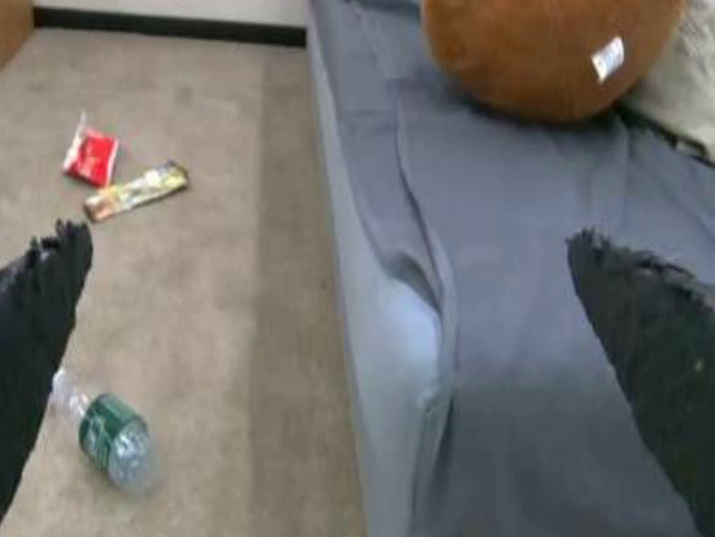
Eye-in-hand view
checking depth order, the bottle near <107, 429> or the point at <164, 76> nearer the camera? From the camera's viewpoint, the closer of the bottle near <107, 429> and the point at <164, 76> is the bottle near <107, 429>.
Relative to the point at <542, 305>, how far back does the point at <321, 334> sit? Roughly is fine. With the point at <542, 305> set to zero depth, the point at <321, 334> sits at 481 mm.
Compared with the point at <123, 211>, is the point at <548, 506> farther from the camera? nope
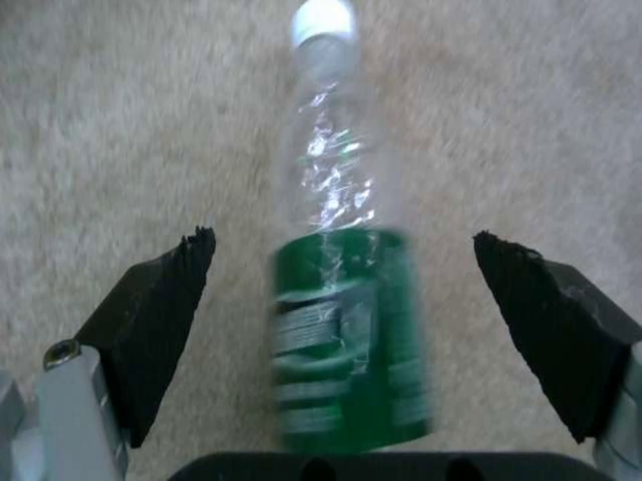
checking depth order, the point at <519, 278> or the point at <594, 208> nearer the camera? From the camera's viewpoint, the closer of the point at <519, 278> and the point at <594, 208> is the point at <519, 278>.
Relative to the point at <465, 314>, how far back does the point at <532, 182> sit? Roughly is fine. With the point at <465, 314> set to zero depth, the point at <532, 182> sits at 37 mm.
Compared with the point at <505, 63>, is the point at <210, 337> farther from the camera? nope
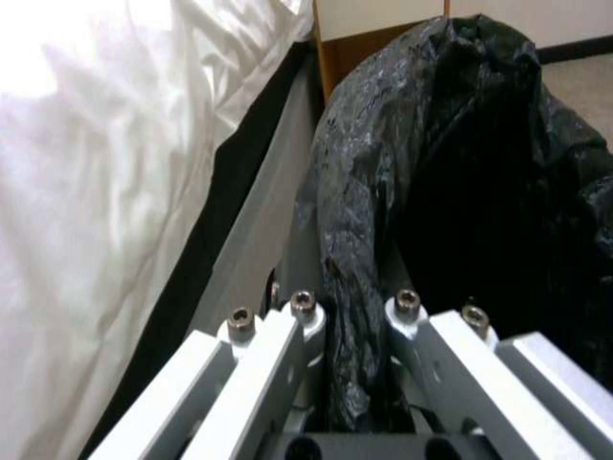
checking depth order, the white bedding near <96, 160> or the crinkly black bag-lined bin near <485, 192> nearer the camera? From the camera's viewpoint, the closer of the white bedding near <96, 160> and the crinkly black bag-lined bin near <485, 192> is the crinkly black bag-lined bin.
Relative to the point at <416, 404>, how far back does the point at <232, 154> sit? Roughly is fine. With the point at <416, 404> set to zero depth, the point at <232, 154> sits at 558 mm.
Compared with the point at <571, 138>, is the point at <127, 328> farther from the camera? yep
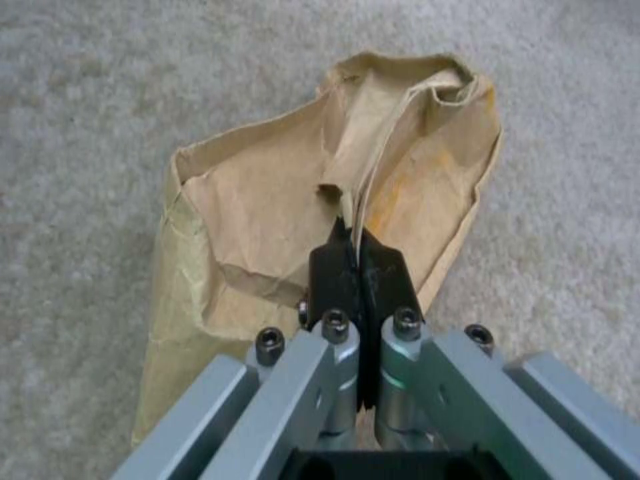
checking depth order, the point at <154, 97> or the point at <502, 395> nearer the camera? From the camera's viewpoint, the closer of the point at <154, 97> and the point at <502, 395> is the point at <502, 395>.
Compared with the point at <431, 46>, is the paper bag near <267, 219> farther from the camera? nope
